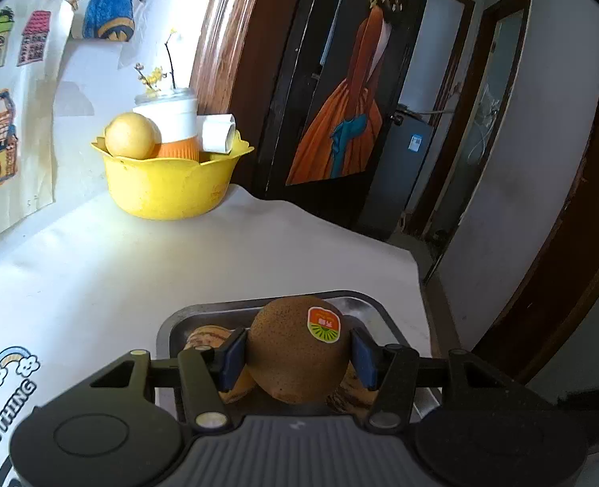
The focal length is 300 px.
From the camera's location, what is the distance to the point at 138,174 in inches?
10.80

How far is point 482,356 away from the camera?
77.7cm

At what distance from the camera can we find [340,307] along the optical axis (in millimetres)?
276

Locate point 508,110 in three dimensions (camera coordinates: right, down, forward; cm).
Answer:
(101.7, -67.2, 107.2)

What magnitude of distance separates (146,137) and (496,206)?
1.293m

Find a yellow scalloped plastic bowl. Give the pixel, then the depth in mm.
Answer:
(168, 186), 294 mm

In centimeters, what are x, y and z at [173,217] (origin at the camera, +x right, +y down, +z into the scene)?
(-15.3, -3.3, 33.8)

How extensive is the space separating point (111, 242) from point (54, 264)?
7.4cm

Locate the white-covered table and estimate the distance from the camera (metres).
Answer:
(216,257), 0.318 metres

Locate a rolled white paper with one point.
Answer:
[218, 134]

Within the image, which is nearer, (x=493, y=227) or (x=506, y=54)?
(x=493, y=227)

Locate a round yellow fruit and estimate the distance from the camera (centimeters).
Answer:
[130, 136], 25.0 centimeters

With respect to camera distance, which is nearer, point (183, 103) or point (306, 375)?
point (306, 375)

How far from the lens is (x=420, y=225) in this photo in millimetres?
2245

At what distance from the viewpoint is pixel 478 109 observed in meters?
1.718

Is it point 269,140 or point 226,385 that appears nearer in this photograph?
point 226,385

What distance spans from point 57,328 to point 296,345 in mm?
209

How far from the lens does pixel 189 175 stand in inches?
11.71

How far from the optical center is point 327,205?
43.68 inches

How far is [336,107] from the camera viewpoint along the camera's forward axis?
0.815 m

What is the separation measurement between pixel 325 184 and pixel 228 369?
955mm
